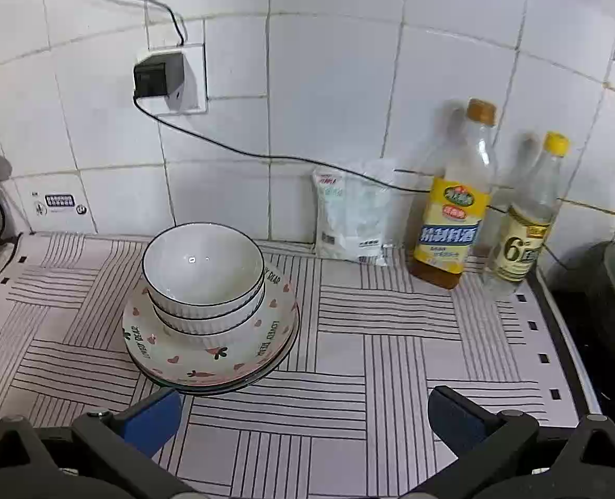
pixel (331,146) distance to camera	505 mm
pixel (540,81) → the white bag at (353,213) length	322 mm
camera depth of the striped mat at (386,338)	458 mm
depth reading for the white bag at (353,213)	507 mm
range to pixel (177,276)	373 mm
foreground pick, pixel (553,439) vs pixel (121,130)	pixel (553,439)
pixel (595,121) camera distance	433 mm
